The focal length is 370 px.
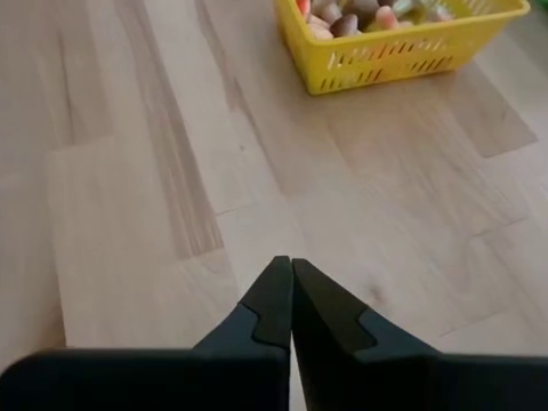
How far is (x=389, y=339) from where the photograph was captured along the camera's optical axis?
0.205 feet

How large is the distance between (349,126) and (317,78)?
40 millimetres

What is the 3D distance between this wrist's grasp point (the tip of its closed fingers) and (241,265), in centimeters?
10.6

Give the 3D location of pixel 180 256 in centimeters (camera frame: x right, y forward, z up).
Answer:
(-5.4, 21.1, -2.9)

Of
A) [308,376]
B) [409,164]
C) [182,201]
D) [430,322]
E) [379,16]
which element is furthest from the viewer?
[379,16]

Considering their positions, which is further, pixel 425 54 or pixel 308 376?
pixel 425 54

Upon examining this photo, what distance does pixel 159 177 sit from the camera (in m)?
0.23

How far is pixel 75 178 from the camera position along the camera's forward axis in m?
0.23

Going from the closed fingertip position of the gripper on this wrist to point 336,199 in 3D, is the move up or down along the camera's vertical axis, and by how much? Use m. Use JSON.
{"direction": "up", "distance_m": 0.024}

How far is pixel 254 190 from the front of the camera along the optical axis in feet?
0.77

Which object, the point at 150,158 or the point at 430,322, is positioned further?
the point at 150,158

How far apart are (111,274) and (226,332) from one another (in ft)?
0.54

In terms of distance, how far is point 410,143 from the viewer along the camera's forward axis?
26.0 centimetres

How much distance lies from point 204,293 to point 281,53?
0.636ft

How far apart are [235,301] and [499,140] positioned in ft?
0.70

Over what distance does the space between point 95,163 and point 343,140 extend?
16.5 cm

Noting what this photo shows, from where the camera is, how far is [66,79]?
0.865 feet

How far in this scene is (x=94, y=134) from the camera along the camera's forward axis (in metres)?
0.24

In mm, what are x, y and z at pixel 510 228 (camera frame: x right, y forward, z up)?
(147, 236, -15)

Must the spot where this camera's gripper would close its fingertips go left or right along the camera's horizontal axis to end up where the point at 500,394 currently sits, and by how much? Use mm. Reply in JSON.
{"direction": "right", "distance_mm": 17}

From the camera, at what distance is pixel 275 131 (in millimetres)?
256

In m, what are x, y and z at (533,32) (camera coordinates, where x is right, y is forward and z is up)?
(0.220, 0.322, 0.147)

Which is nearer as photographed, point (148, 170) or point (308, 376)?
point (308, 376)

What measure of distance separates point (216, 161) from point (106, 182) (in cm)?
7.0

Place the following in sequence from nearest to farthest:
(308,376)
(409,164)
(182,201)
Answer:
1. (308,376)
2. (182,201)
3. (409,164)

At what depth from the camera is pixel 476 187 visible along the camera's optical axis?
0.25 metres

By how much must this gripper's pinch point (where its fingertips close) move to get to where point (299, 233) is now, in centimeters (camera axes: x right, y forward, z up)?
(0.9, 11.4, 0.3)
